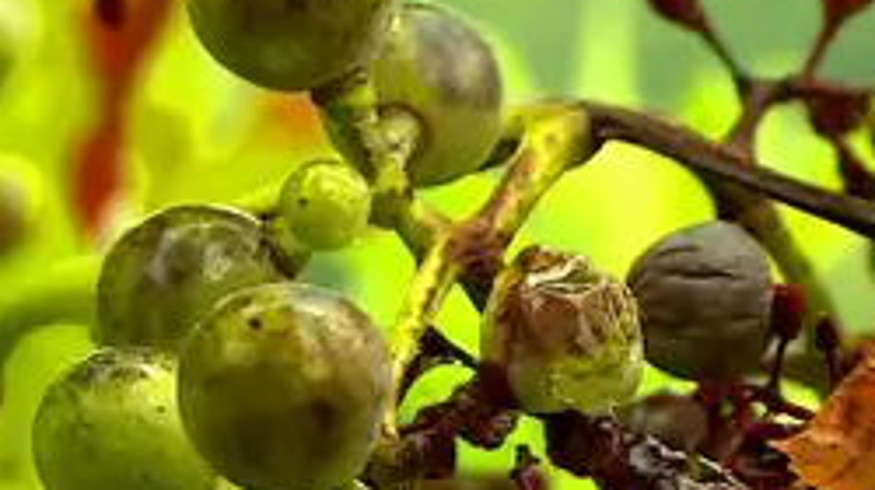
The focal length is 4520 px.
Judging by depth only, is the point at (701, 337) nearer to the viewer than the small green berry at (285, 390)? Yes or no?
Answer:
No
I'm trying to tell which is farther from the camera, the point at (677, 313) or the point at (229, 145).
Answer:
The point at (229, 145)
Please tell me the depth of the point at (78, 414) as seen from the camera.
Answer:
0.292 metres
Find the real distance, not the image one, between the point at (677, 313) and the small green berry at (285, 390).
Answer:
0.054 metres
